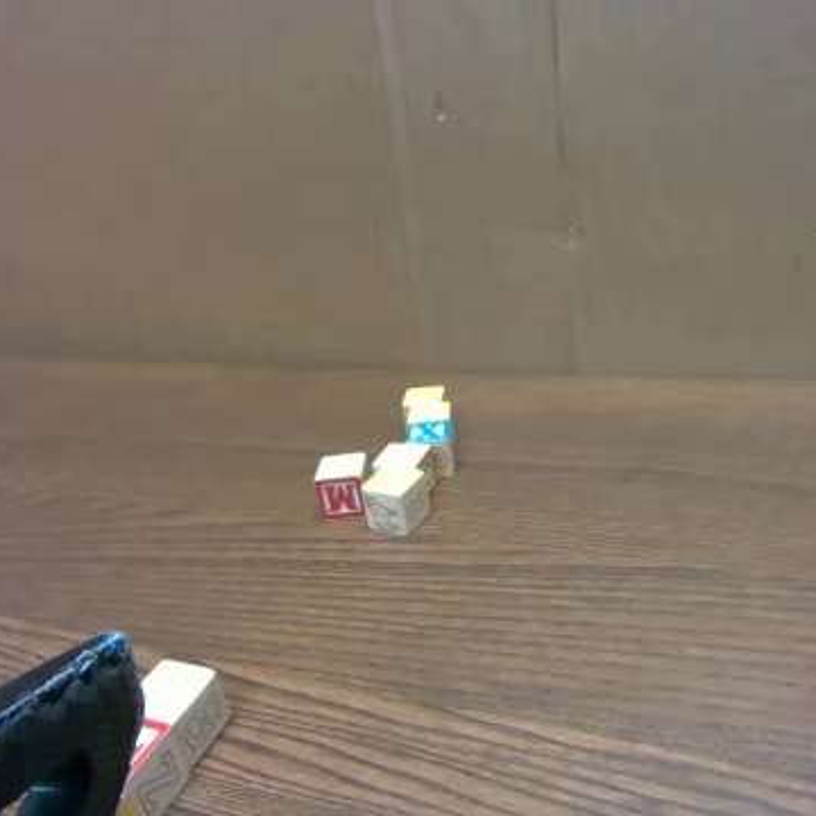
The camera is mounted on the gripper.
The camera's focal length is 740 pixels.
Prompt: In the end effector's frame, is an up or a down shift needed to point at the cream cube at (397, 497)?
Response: Down.

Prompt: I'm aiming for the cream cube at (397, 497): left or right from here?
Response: Left.

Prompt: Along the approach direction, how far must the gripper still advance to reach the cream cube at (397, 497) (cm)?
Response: 30.6 centimeters.

